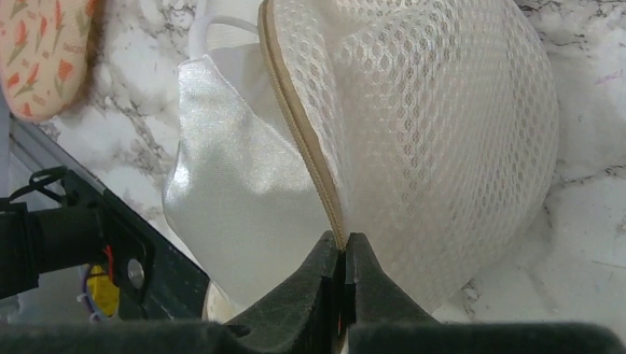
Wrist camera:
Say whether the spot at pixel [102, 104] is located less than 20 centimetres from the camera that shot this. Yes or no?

No

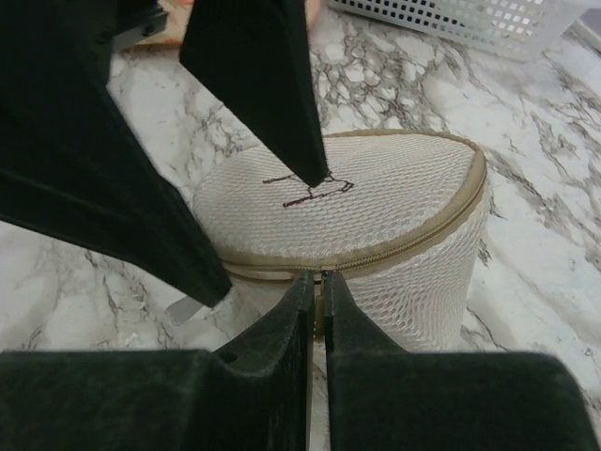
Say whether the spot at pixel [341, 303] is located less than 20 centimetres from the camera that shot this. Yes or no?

Yes

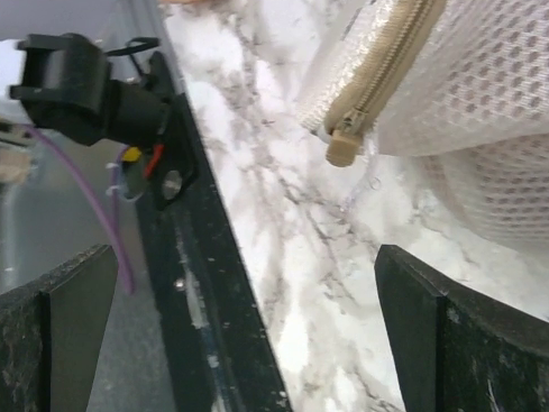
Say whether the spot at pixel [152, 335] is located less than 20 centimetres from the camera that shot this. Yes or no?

No

